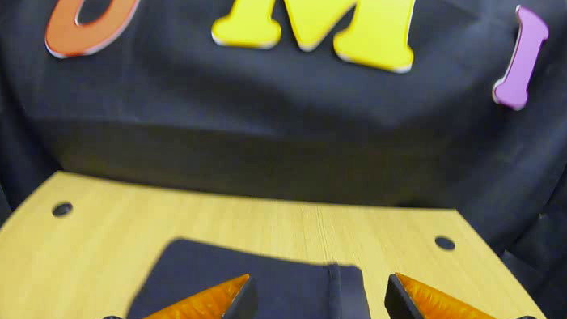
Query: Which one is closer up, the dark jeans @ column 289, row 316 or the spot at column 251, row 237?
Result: The nearer one is the dark jeans @ column 289, row 316.
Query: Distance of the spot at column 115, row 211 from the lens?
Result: Roughly 50.7 cm from the viewpoint.
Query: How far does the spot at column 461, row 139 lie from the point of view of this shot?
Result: Looks like 44.8 cm.
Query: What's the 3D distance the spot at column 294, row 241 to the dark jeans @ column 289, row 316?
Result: About 20.1 cm, straight-line.
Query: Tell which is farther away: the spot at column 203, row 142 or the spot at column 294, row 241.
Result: The spot at column 294, row 241 is further away.
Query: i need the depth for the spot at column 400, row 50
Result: About 35.8 cm.
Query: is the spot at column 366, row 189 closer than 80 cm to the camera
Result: yes
